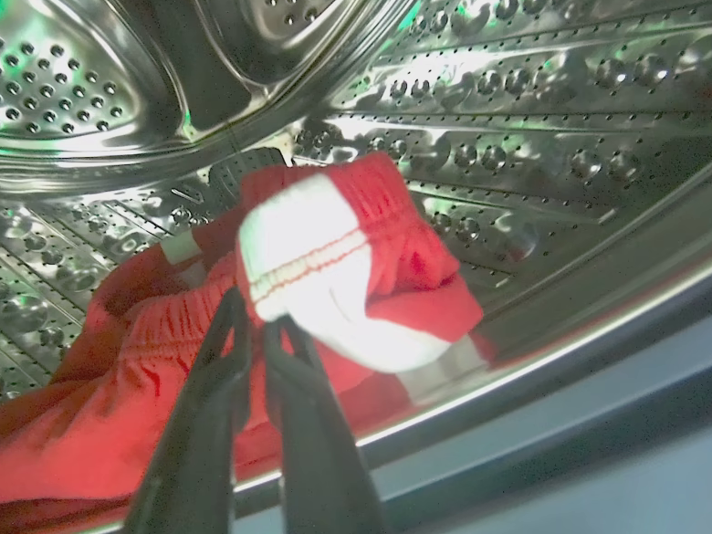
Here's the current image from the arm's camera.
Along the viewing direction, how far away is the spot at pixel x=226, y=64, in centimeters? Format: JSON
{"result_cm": 34.6}
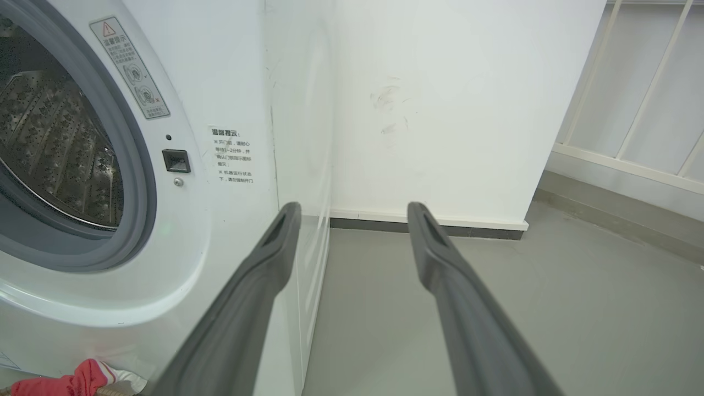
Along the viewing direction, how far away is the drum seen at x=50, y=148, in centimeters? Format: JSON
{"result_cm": 52.1}
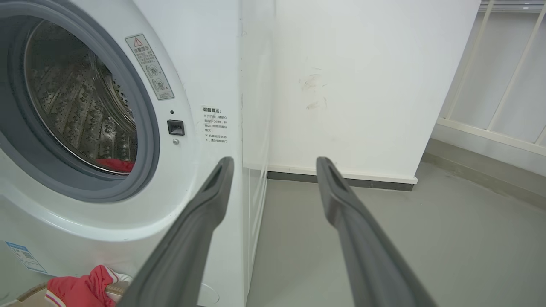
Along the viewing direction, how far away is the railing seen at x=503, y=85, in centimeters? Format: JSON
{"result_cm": 107.3}
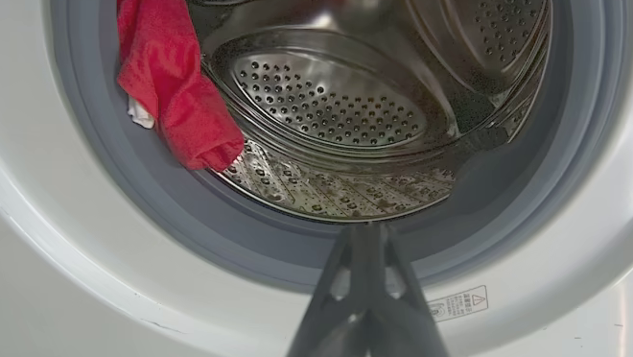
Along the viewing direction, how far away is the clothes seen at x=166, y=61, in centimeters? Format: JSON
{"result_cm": 37.1}
